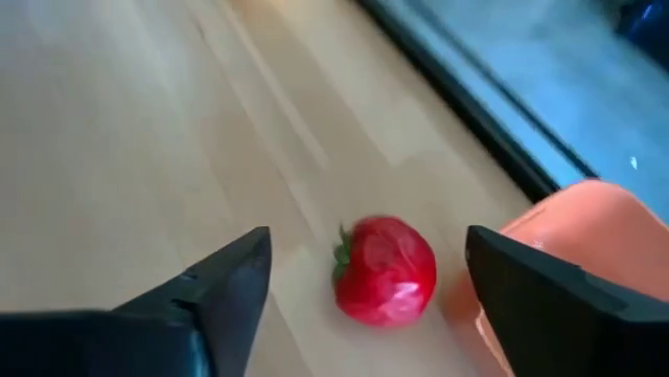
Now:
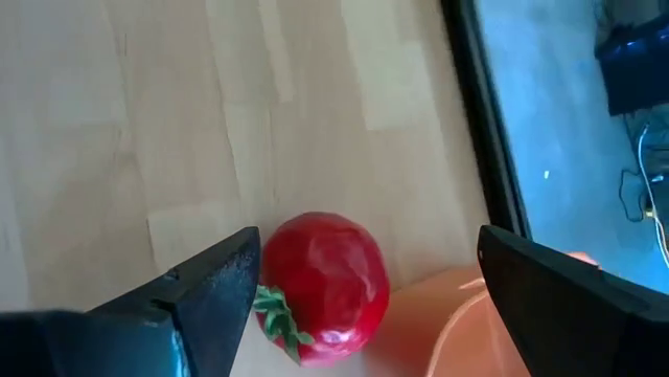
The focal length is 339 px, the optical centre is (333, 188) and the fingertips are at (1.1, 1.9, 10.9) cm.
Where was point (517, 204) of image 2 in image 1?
[544, 176]
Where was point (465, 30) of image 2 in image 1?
[444, 83]
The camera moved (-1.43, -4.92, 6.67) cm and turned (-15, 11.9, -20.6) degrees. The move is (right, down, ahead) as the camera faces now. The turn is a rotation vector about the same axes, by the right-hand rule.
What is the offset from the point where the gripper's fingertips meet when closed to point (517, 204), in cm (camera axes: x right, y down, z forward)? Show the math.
In image 1: (544, 176)
Lens distortion: small
With the camera's turn undone = (544, 176) rotated by (15, -11.9, 20.6) degrees = (467, 150)
Disparity in y = 150 - 204 = -54 px
Pixels from centre = 150 - 188 = -38 px
Depth = (focal length * move down - pixels from centre * move ahead) / disparity = (339 * (-4.92) - (-38) * 6.67) / (-54) = (-1667.88 - (-253.46)) / (-54) = -1414.42 / (-54) = 26.2 cm
Right of the camera = (x - centre x) * depth / focal length = (517 - 333) * 26.2 / 339 = 14.2 cm
Down from the camera = (y - centre y) * depth / focal length = (204 - 188) * 26.2 / 339 = 1.2 cm
Offset = (right, down, depth) - fingertips = (14.2, 1.2, 26.2) - (1.1, 1.9, 10.9) = (13.1, -0.7, 15.3) cm
Between the fingers? no
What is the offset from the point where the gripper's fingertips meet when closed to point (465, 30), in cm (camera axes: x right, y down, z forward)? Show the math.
In image 1: (444, 83)
Lens distortion: small
With the camera's turn undone = (444, 83) rotated by (15, -11.9, 20.6) degrees = (425, 24)
Disparity in x = 425 - 465 = -40 px
Pixels from centre = 425 - 333 = 92 px
Depth = (focal length * move right - pixels from centre * move ahead) / disparity = (339 * (-1.43) - 92 * 6.67) / (-40) = (-484.77 - 613.64) / (-40) = -1098.41 / (-40) = 27.5 cm
Right of the camera = (x - centre x) * depth / focal length = (465 - 333) * 27.5 / 339 = 10.7 cm
Down from the camera = (y - centre y) * depth / focal length = (30 - 188) * 27.5 / 339 = -12.8 cm
Offset = (right, down, depth) - fingertips = (10.7, -12.8, 27.5) - (1.1, 1.9, 10.9) = (9.6, -14.7, 16.6) cm
Between the fingers? no
